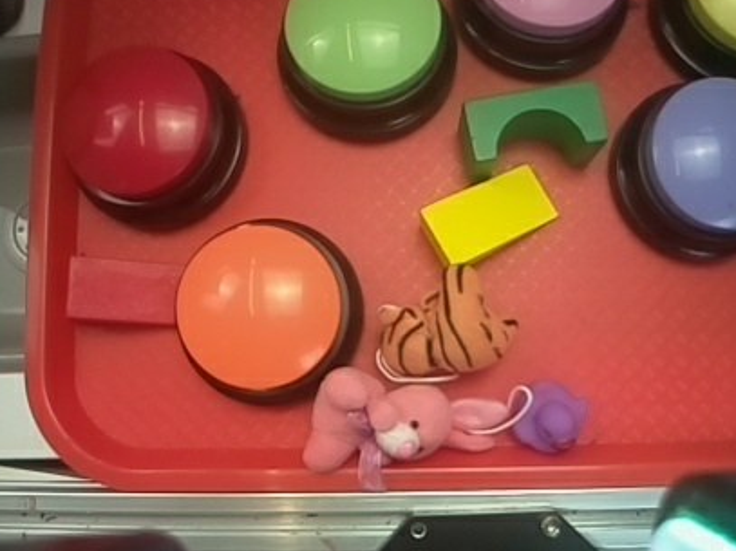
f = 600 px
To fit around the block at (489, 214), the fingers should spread 0.03 metres.
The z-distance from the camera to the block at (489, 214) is 0.27 metres.
